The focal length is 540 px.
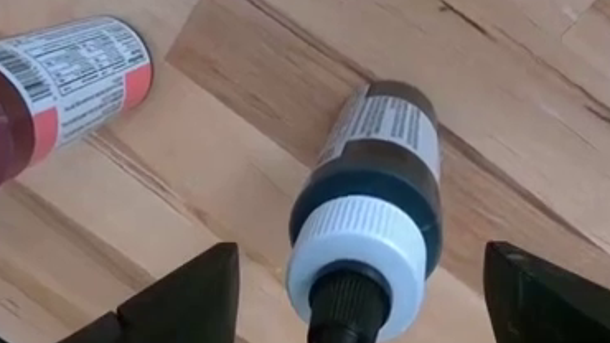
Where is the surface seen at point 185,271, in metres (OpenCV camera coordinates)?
(-0.020, 0.016, 0.089)

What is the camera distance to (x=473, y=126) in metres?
0.181

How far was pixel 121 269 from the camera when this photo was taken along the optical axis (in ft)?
0.785

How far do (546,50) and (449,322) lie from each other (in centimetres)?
11.2

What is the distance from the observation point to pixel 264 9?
0.180 meters

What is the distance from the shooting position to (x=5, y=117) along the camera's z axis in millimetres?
129

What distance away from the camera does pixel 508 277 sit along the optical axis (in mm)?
92

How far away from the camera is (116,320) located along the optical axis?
0.071 metres

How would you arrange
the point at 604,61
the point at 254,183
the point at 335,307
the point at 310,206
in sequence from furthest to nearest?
1. the point at 254,183
2. the point at 604,61
3. the point at 310,206
4. the point at 335,307

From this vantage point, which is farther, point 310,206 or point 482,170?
point 482,170

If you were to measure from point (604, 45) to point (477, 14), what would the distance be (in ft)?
0.131

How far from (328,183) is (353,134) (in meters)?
0.026

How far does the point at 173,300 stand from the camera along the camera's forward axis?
78 mm

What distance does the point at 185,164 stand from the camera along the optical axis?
21.0cm

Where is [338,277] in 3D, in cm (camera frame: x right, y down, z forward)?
(0.6, 2.0, 10.1)

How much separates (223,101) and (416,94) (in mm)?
69

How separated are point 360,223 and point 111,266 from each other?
0.558 ft

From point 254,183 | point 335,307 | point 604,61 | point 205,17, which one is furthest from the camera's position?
point 254,183

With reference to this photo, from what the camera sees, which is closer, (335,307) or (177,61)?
(335,307)

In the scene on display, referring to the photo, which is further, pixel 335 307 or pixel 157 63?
pixel 157 63

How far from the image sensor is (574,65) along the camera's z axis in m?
0.166

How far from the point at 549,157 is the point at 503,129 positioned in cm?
1.9

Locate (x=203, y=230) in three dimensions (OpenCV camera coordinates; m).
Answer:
(-0.041, 0.024, 0.221)
